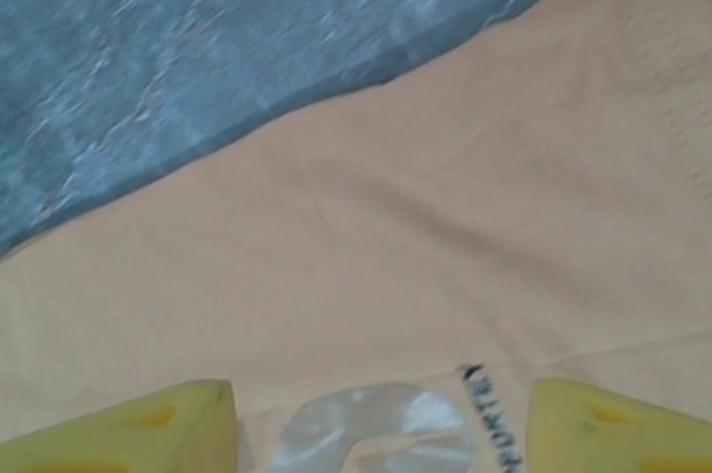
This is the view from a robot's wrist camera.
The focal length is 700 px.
you're the gripper. is the cloth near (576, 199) less than 9 inches from your fingertips? Answer yes or no.
=> yes
